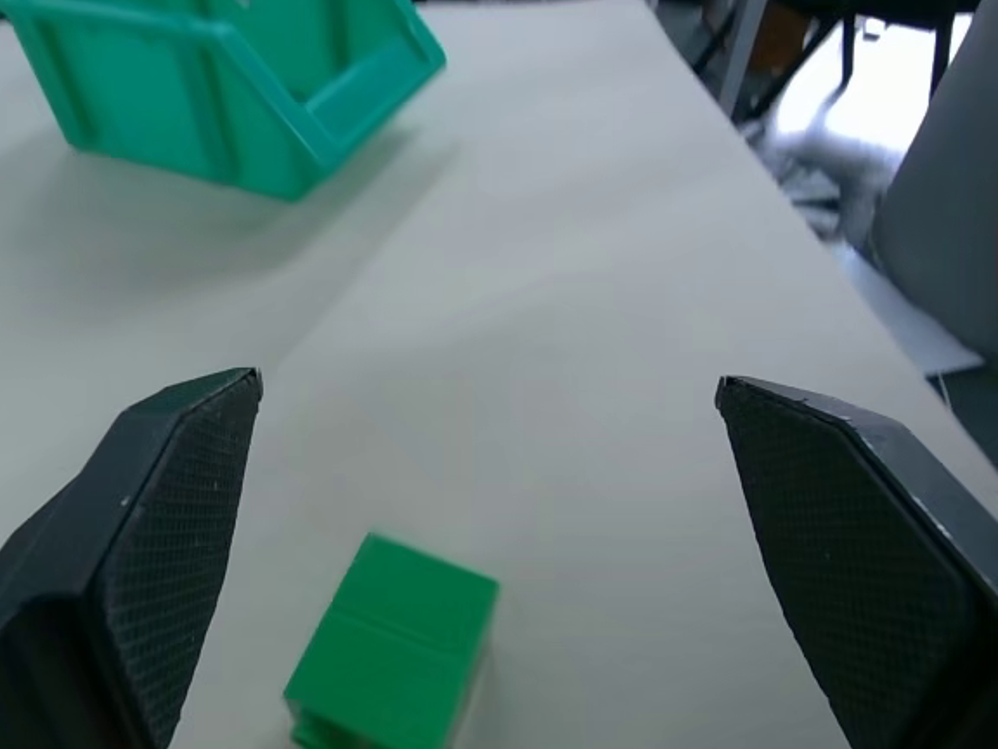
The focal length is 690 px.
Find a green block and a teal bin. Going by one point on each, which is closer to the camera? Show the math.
Green block: at (392, 647), depth: about 12.9 cm
Teal bin: at (210, 68), depth: about 28.4 cm
Depths: 12.9 < 28.4
Answer: green block
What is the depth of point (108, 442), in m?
0.070
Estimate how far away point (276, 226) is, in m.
0.291
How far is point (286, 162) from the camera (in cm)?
30.2
